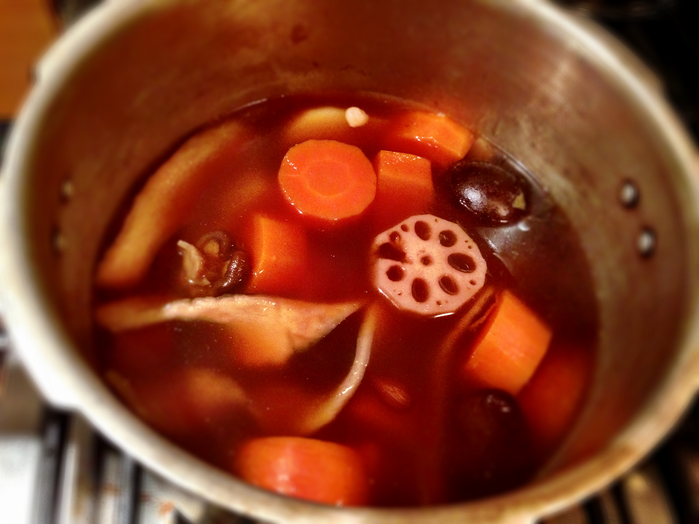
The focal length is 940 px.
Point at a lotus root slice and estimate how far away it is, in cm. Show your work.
Location: (427, 265)
Opposite edges: (371, 252), (484, 279)
Apparent size = √((484 - 371)² + (279 - 252)²) = 116 px
True size ≈ 5.2 cm
Depth = focal length × true size / apparent size = 940 × 5.2 / 116 = 42.1 cm
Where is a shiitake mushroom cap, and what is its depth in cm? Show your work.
Location: (489, 193)
Opposite edges: (449, 174), (528, 211)
Apparent size = √((528 - 449)² + (211 - 174)²) = 87 px
True size ≈ 4.1 cm
Depth = focal length × true size / apparent size = 940 × 4.1 / 87 = 44.3 cm
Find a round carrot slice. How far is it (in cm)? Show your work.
Location: (304, 469)
Opposite edges: (238, 455), (367, 483)
Apparent size = √((367 - 238)² + (483 - 455)²) = 132 px
True size ≈ 5.0 cm
Depth = focal length × true size / apparent size = 940 × 5.0 / 132 = 35.6 cm
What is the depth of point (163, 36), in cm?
39.2
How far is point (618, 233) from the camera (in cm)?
42.0
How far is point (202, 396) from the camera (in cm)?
37.4
